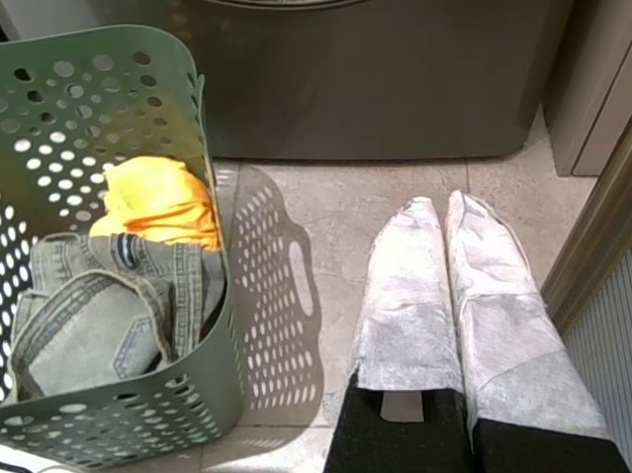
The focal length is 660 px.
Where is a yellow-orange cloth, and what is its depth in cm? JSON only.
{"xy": [158, 196], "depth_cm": 75.8}
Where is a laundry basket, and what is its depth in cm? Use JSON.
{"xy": [23, 112], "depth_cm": 69.9}
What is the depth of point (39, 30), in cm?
75.6
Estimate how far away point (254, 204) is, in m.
0.92
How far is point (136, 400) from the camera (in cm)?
51.0
